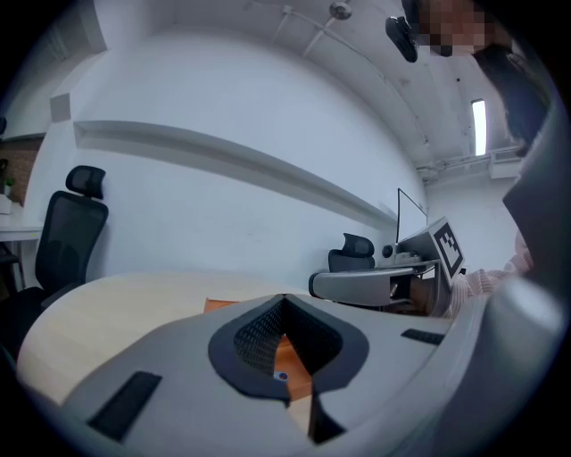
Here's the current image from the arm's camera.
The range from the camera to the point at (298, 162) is 32 in.
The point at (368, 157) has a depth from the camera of 48 in.
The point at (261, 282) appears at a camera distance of 29 in.
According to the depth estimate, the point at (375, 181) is 48 in from the camera.
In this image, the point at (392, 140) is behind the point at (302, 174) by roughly 29 in.
